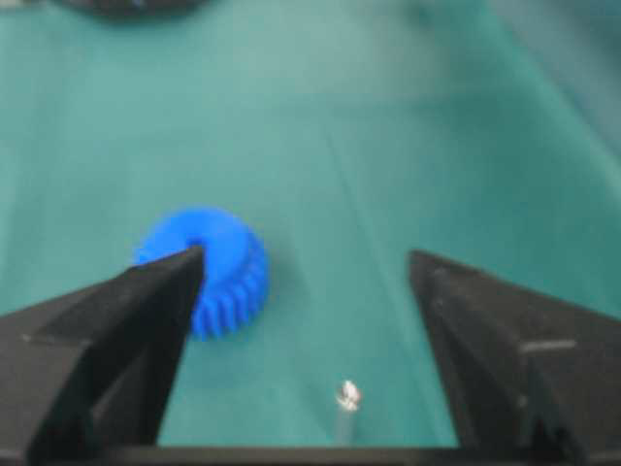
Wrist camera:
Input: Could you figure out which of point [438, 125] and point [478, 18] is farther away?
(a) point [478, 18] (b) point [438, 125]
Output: a
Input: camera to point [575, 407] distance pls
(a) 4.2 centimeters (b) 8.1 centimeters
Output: b
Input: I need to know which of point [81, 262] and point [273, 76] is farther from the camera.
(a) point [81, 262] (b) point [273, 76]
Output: b
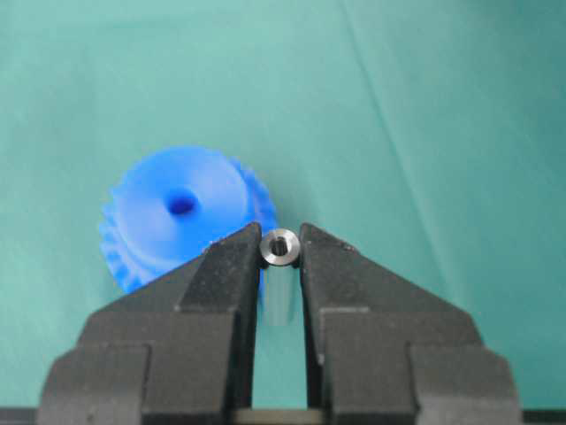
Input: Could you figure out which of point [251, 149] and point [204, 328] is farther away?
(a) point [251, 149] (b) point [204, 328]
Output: a
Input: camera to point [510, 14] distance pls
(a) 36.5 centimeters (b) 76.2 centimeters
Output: a
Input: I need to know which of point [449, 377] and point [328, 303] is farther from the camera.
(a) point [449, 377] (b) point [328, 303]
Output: b
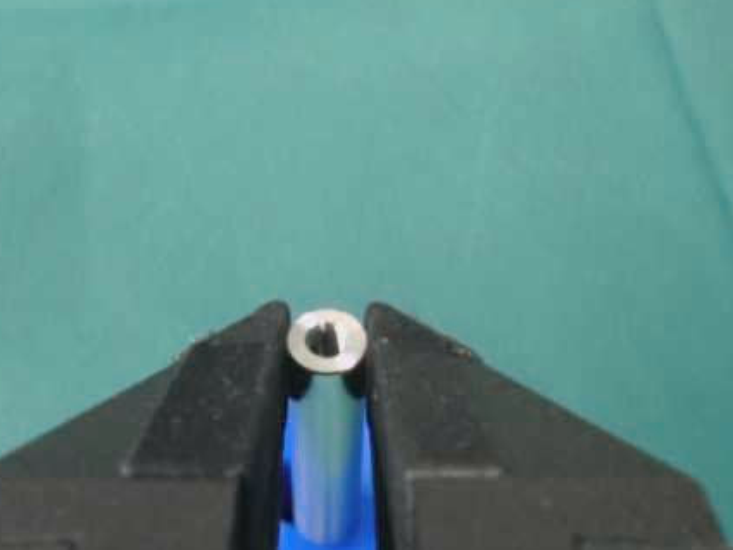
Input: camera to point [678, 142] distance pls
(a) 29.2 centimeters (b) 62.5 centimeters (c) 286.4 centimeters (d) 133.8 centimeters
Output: a
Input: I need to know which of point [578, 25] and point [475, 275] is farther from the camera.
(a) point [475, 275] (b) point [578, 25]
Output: b
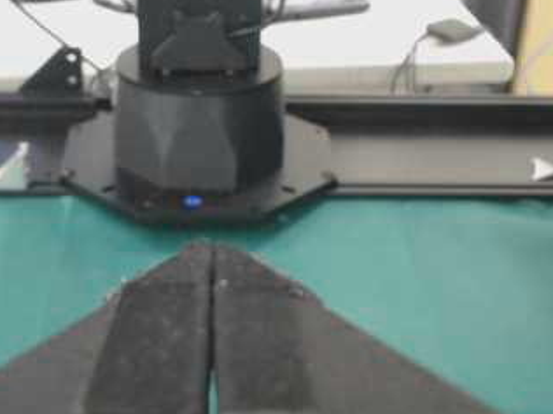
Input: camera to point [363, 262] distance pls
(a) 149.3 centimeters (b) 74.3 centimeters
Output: b
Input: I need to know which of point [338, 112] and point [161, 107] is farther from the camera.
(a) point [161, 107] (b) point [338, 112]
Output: b
